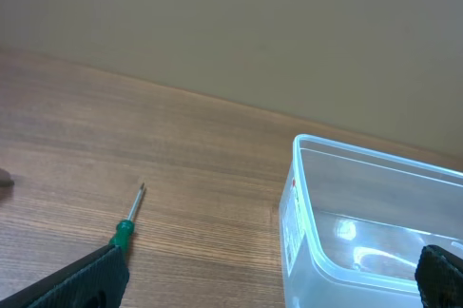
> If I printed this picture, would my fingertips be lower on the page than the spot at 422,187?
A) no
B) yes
B
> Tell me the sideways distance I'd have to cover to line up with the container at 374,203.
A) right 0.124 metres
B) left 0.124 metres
A
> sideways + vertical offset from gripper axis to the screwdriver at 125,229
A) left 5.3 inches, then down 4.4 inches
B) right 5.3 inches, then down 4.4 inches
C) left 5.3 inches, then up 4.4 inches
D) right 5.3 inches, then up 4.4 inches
A
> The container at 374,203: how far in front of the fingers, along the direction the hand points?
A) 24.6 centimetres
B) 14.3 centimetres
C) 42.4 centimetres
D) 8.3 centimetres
A
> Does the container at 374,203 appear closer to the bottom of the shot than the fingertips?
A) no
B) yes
A
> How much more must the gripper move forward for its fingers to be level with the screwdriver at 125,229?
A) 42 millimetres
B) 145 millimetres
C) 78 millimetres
B
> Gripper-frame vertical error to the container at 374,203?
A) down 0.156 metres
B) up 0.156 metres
A
